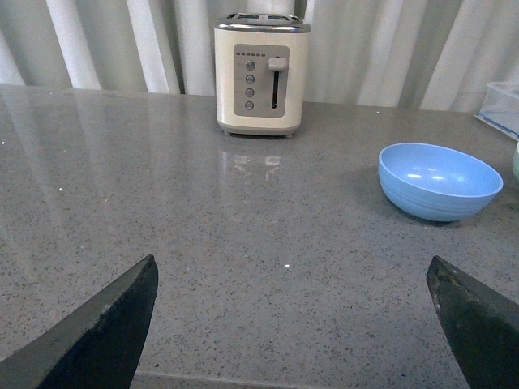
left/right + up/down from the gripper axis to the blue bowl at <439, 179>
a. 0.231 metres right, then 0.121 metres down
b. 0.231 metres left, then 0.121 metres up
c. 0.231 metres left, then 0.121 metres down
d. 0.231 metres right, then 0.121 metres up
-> a
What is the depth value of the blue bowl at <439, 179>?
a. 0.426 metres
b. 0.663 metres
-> a
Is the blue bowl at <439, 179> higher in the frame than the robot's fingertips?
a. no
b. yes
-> b
